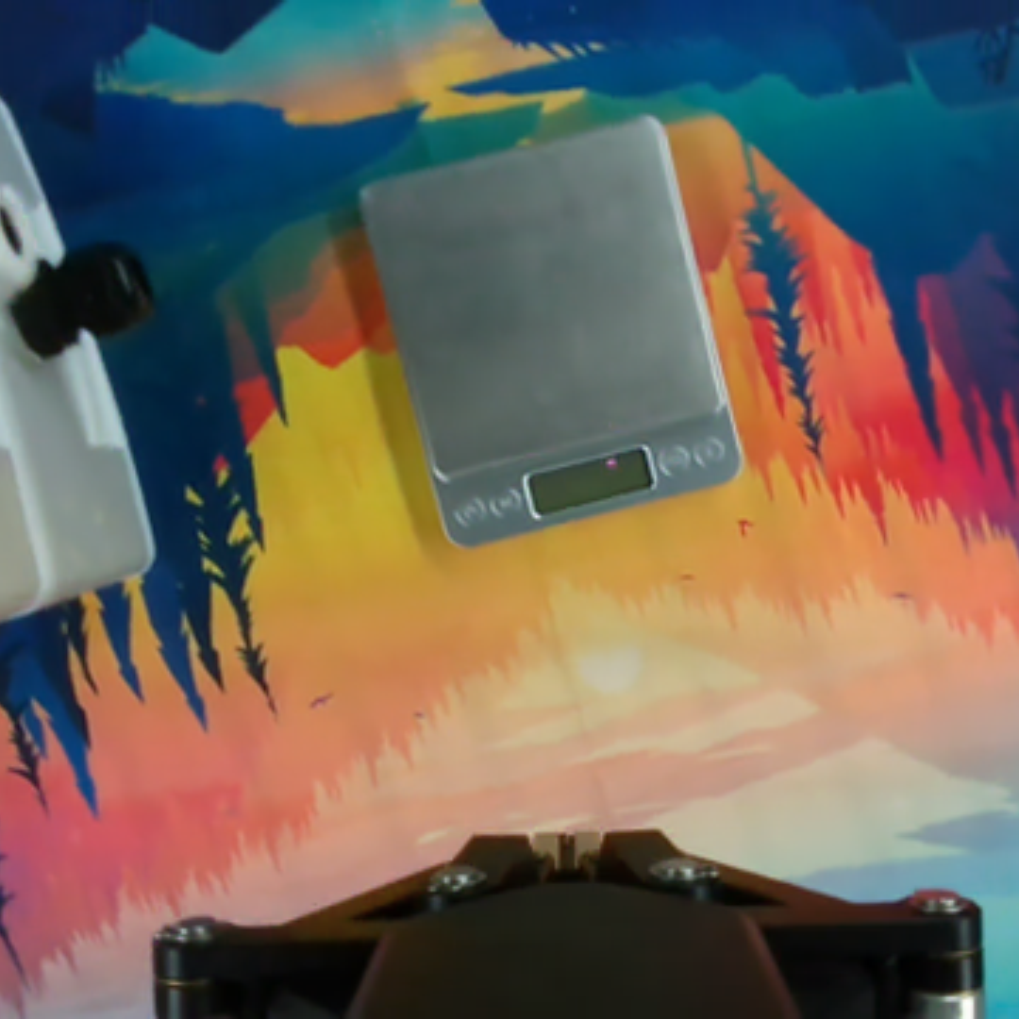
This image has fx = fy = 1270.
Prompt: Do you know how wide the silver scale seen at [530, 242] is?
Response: about 9.5 centimeters

